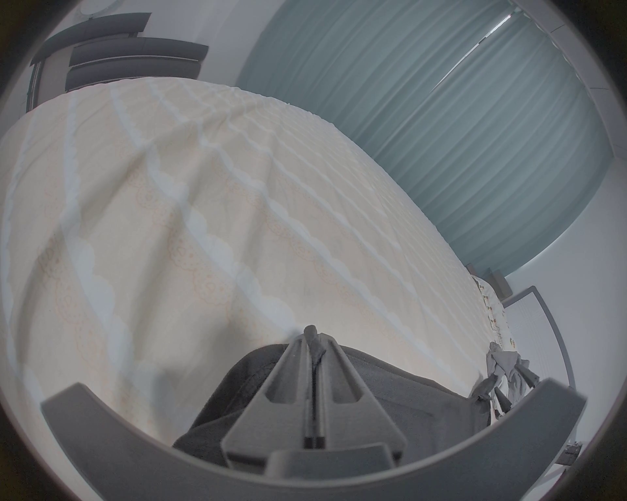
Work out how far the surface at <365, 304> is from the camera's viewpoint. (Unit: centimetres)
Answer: It's 15.6 centimetres away.
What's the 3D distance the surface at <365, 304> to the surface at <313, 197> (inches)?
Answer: Close to 5.6 inches.
